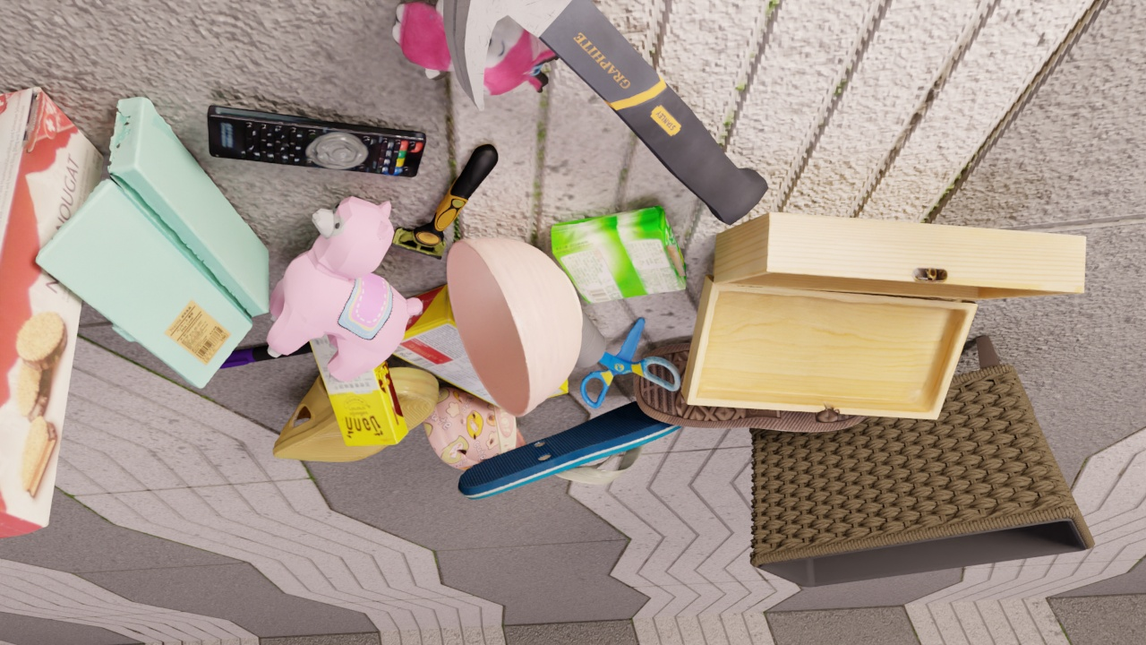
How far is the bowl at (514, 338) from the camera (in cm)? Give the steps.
Opposite edges: (516, 240), (516, 417)
Real span parallel to the image plane ≈ 14.7 cm
Span in the image = 417 − 240 = 177 px
Focal length ≈ 820 px
Distance = focal length × real span / span in the image = 820 × 14.7 / 177 = 68.1 cm
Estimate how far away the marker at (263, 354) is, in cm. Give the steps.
Opposite edges: (222, 364), (311, 347)
Real span parallel to the image plane ≈ 9.3 cm
Span in the image = √((311 − 222)² + (364 − 347)²) = 91 px
Distance = focal length × real span / span in the image = 820 × 9.3 / 91 = 83.8 cm
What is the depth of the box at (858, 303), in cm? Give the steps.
Opposite edges: (712, 262), (1085, 288)
Real span parallel to the image plane ≈ 31.6 cm
Span in the image = √((1085 − 712)² + (288 − 262)²) = 374 px
Distance = focal length × real span / span in the image = 820 × 31.6 / 374 = 69.3 cm
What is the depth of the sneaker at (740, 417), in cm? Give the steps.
Opposite edges: (656, 348), (848, 428)
Real span parallel to the image plane ≈ 22.6 cm
Span in the image = √((848 − 656)² + (428 − 348)²) = 208 px
Distance = focal length × real span / span in the image = 820 × 22.6 / 208 = 89.1 cm
